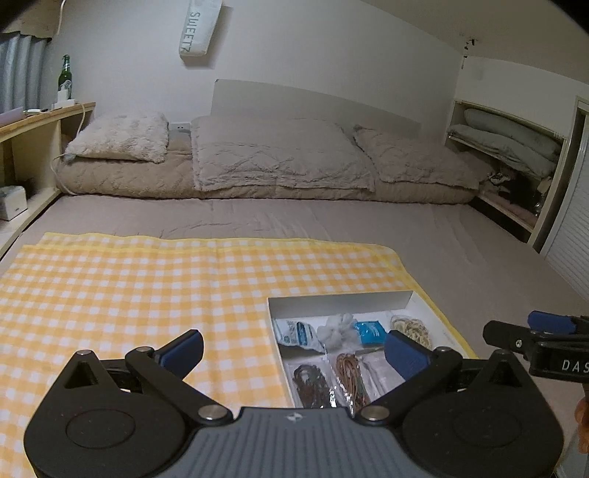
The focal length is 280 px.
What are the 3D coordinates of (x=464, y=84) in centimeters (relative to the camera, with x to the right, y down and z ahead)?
(105.6, -113.9, 115.6)

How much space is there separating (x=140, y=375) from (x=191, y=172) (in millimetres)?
888

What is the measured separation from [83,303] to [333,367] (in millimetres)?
453

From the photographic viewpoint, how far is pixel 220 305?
485 mm

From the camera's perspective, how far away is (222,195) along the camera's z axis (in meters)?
0.873

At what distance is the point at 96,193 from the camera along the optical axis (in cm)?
73.0

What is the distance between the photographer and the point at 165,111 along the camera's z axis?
96.7cm

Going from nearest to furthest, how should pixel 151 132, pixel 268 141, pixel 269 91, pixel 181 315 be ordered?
1. pixel 181 315
2. pixel 151 132
3. pixel 268 141
4. pixel 269 91

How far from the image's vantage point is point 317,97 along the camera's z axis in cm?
112.7

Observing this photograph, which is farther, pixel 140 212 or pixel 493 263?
pixel 493 263

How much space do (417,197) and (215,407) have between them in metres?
1.284

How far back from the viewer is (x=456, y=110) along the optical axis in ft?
4.223

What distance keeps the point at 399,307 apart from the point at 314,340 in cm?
22.9

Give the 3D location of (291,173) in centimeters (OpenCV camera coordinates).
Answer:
(-1.0, -33.9, 94.2)

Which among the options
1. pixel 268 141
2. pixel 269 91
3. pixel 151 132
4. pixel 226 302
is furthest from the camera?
pixel 269 91

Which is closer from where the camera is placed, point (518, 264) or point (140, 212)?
point (140, 212)

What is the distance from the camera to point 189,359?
115 mm

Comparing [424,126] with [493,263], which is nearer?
[493,263]

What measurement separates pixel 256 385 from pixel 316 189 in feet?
2.572

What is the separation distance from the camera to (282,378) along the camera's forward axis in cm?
35.1

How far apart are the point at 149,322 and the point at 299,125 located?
3.258ft

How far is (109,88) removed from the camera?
0.798 metres

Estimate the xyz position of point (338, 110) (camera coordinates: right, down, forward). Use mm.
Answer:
(222, -787, 1194)
